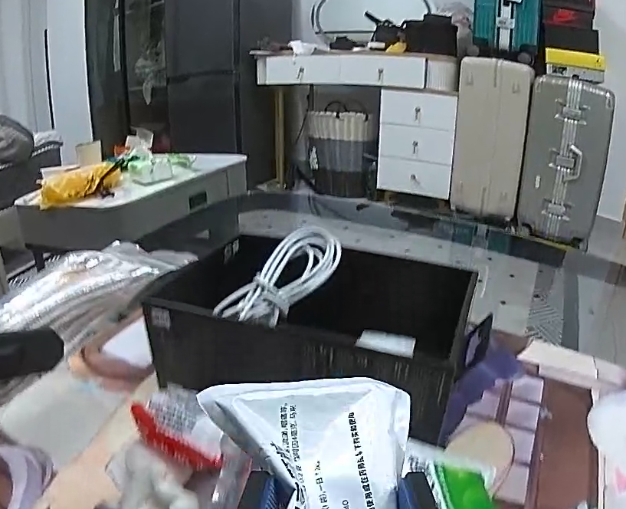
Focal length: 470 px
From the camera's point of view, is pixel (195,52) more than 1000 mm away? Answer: Yes.
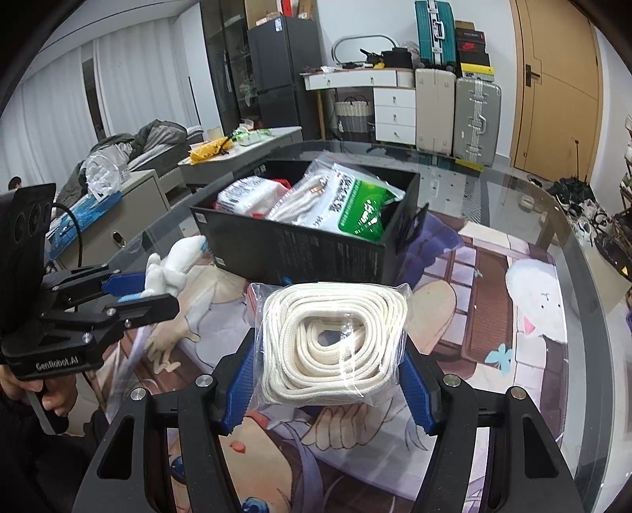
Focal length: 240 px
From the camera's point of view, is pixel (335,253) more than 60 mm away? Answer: Yes.
